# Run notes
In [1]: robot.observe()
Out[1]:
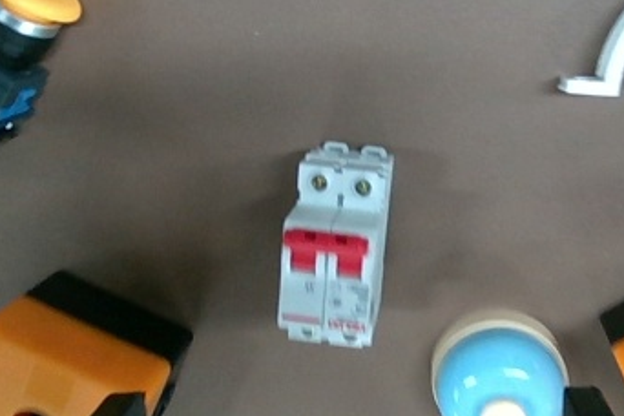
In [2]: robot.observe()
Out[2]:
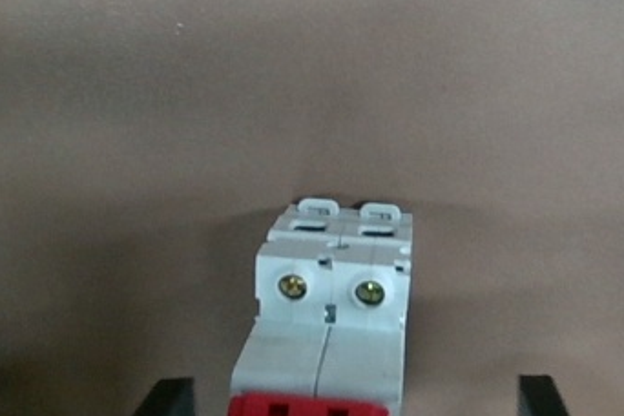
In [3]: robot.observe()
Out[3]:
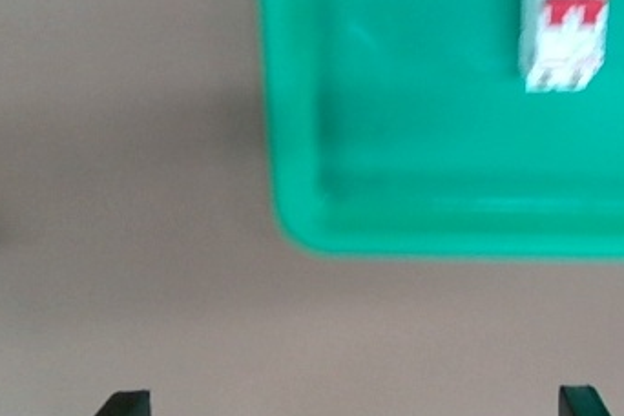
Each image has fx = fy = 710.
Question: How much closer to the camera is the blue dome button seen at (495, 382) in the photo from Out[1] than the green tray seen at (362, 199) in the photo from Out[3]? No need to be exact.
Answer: 185 mm

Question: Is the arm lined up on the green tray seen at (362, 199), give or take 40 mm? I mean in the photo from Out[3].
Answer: yes

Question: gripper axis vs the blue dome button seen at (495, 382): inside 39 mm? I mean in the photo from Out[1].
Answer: no

